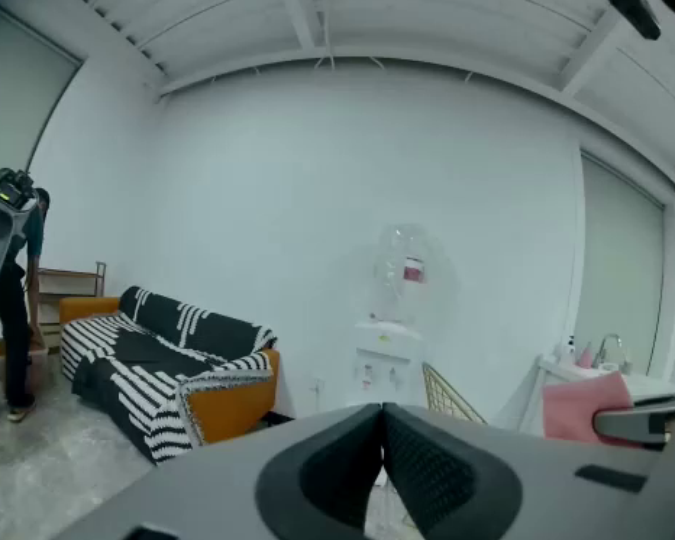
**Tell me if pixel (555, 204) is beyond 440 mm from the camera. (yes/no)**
yes

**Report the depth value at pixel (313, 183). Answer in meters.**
Maybe 1.362 m.

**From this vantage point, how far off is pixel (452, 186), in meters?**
1.136 m or so.

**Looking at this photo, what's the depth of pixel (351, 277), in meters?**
About 1.224 m from the camera.

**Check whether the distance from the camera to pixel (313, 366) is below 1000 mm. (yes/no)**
no

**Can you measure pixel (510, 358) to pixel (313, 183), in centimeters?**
approx 160.1 cm

